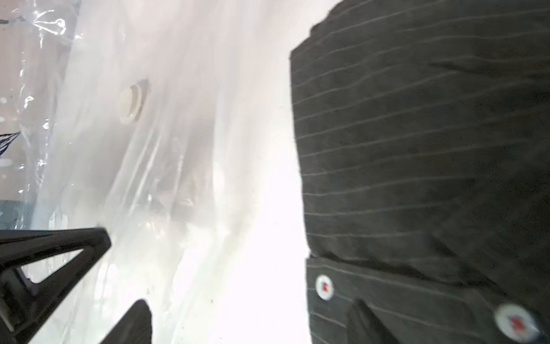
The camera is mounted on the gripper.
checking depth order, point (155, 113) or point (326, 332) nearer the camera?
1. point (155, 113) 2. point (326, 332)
2
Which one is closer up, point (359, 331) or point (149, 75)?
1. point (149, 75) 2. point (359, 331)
2
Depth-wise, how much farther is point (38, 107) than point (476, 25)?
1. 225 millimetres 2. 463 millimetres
2
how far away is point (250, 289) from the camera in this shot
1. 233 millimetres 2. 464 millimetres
1
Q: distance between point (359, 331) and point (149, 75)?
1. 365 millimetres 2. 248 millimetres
1
